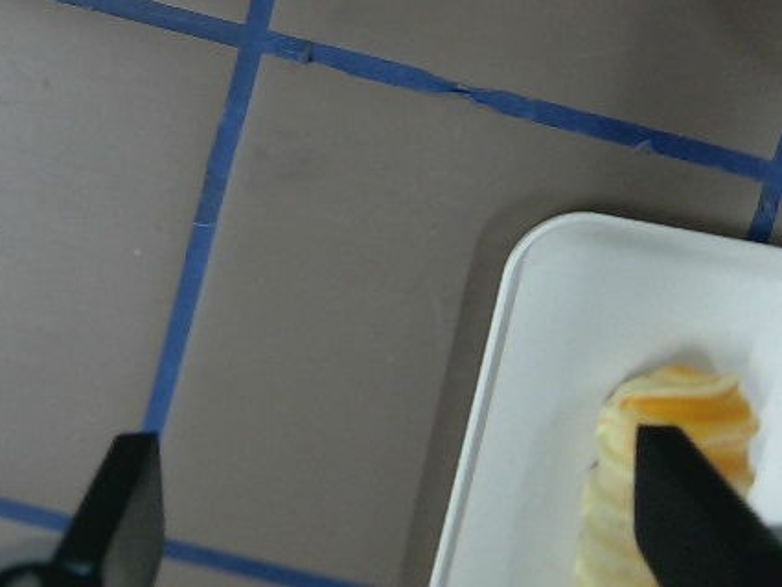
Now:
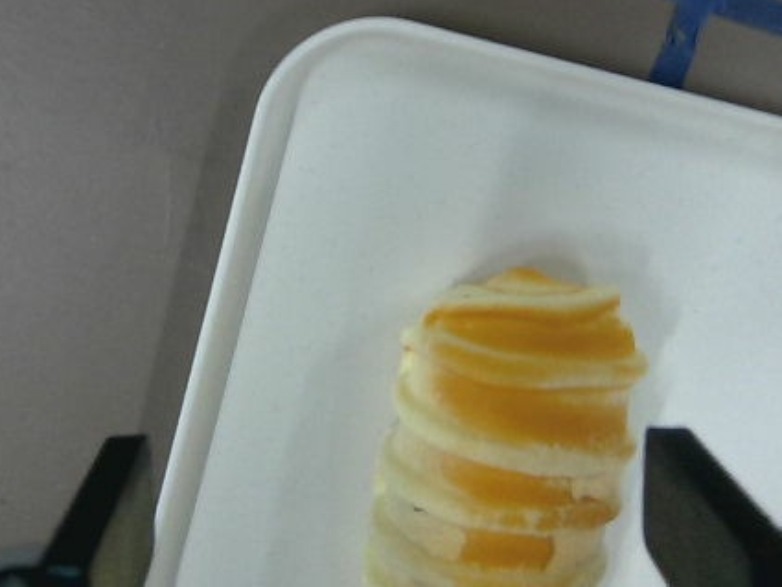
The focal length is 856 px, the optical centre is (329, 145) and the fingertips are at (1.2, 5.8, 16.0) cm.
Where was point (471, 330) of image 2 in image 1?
[653, 411]
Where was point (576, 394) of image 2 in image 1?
[721, 446]
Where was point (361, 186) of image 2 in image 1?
[567, 316]
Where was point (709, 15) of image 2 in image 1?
out of view
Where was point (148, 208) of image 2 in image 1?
[425, 337]
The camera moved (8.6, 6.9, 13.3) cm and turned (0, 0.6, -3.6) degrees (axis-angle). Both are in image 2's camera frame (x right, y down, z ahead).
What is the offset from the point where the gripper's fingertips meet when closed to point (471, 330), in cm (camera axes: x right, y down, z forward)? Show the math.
Match in image 1: (653, 411)
Lens distortion: small
Without the rotation = (653, 411) rotated by (0, -0.6, 3.6) degrees = (626, 429)
Disparity in x = 626 - 471 = 155 px
Pixels from centre = 626 - 329 = 297 px
Depth = (focal length · move right - pixels from centre · move ahead) / disparity = (856 · 8.6 - 297 · 13.3) / 155 = (7361.6 - 3950.1) / 155 = 3411.5 / 155 = 22.0 cm
Right of the camera = (x - centre x) · depth / focal length = (471 - 329) · 22.0 / 856 = 3.6 cm
Down from the camera = (y - centre y) · depth / focal length = (330 - 145) · 22.0 / 856 = 4.8 cm
From the fingertips = (right, down, depth) - fingertips = (3.6, 4.8, 22.0) - (1.2, 5.8, 16.0) = (2.4, -1.0, 6.0) cm
Between the fingers? no
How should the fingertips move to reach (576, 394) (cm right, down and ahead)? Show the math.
Match in image 1: (721, 446)
Lens distortion: small
Without the rotation = (721, 446) rotated by (0, -0.6, 3.6) degrees = (691, 468)
Disparity in x = 691 - 576 = 115 px
Pixels from centre = 691 - 329 = 362 px
Depth = (focal length · move right - pixels from centre · move ahead) / disparity = (856 · 8.6 - 362 · 13.3) / 115 = (7361.6 - 4814.6) / 115 = 2547 / 115 = 22.1 cm
Right of the camera = (x - centre x) · depth / focal length = (576 - 329) · 22.1 / 856 = 6.4 cm
Down from the camera = (y - centre y) · depth / focal length = (394 - 145) · 22.1 / 856 = 6.4 cm
From the fingertips = (right, down, depth) - fingertips = (6.4, 6.4, 22.1) - (1.2, 5.8, 16.0) = (5.2, 0.6, 6.1) cm
Between the fingers? no
